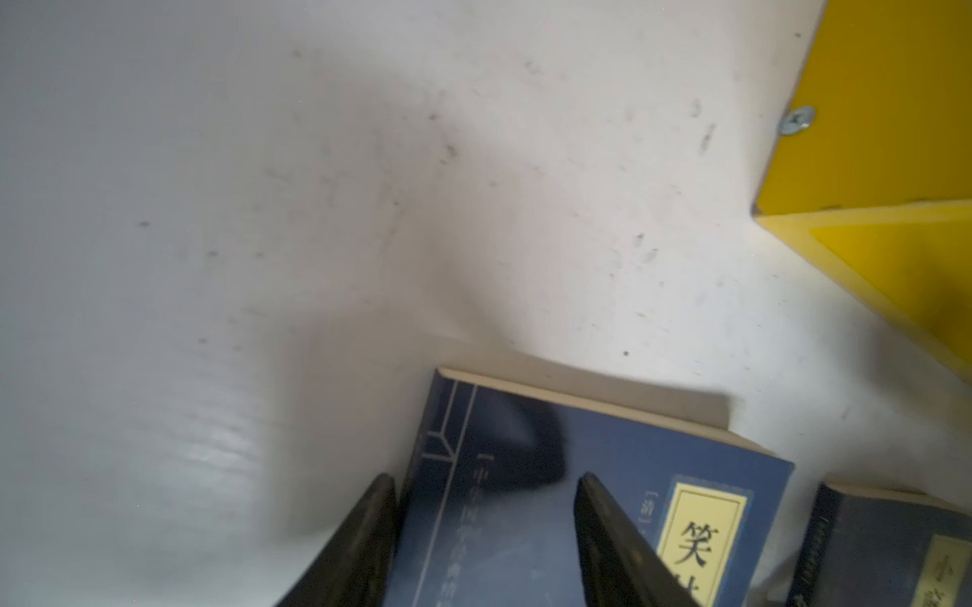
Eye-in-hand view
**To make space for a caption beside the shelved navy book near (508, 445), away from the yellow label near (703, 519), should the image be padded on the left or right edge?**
Left.

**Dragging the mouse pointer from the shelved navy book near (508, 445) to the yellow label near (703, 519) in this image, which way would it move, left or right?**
Right.

